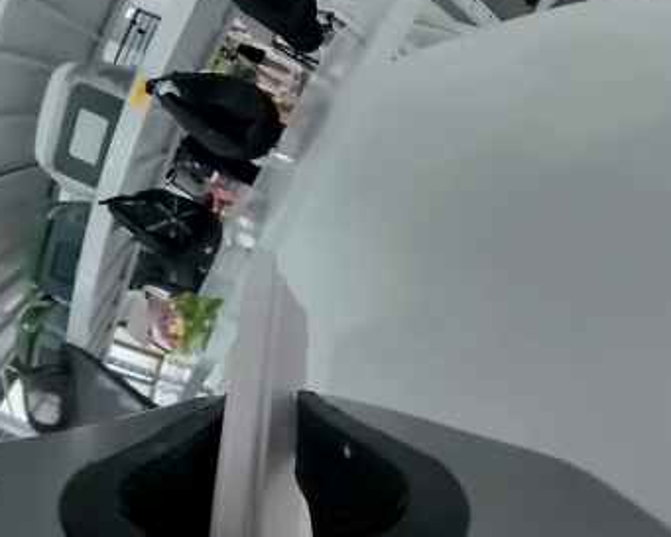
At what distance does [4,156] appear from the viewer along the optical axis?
0.501 metres

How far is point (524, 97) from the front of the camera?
0.596 feet

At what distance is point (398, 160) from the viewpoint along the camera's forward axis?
0.299 metres

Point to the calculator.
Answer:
(254,439)

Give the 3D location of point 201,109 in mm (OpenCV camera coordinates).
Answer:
(-233, -293, 460)

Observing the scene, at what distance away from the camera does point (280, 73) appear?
304.0 centimetres

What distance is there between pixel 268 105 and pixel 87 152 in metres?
0.457

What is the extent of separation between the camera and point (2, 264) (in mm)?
670

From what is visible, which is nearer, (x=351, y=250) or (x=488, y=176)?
(x=488, y=176)

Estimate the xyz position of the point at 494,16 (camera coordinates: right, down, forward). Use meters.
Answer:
(0.503, -0.705, 0.683)

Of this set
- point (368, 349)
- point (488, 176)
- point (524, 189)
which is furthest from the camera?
point (368, 349)

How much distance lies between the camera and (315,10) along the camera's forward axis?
458mm

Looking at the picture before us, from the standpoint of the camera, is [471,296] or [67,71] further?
[67,71]

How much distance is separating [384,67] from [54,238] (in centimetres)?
92.3

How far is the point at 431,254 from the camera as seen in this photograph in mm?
218

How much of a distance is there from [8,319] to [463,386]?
5.176ft

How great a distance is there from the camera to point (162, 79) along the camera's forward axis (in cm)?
44.0

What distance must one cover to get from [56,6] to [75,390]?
3.593 feet
